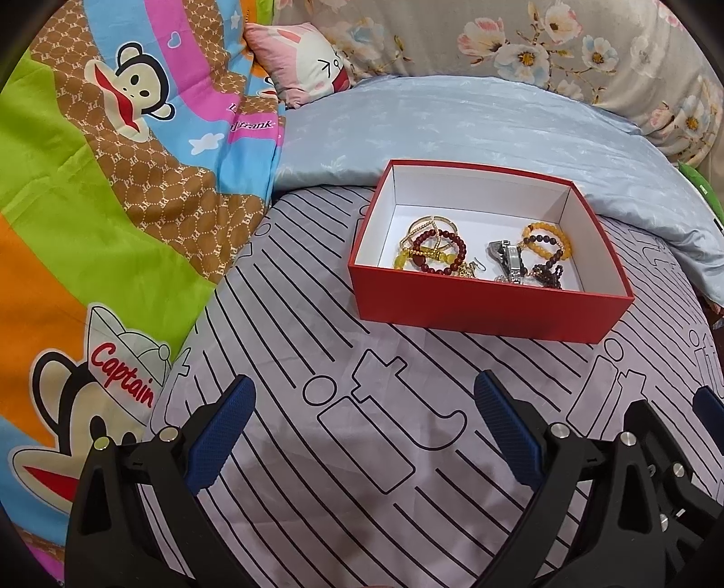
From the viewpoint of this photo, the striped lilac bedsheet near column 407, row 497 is 6 in away.
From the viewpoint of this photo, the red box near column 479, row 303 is 7 in away.
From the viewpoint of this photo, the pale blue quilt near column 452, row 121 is 18 in away.
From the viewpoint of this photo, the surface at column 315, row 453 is 7 in away.
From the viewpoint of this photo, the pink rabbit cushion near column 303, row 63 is 24 in away.
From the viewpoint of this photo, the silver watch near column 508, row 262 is 9 in away.
